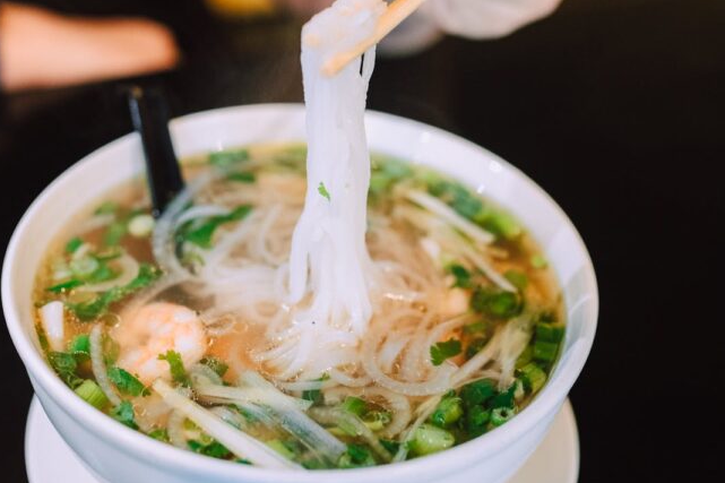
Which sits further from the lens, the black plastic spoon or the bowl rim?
The black plastic spoon.
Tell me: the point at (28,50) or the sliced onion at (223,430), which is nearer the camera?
The sliced onion at (223,430).
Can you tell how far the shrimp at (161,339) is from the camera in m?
Around 0.439 metres.
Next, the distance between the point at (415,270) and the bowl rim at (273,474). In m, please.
Around 0.154 metres.
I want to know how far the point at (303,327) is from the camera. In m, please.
Around 0.449 metres.
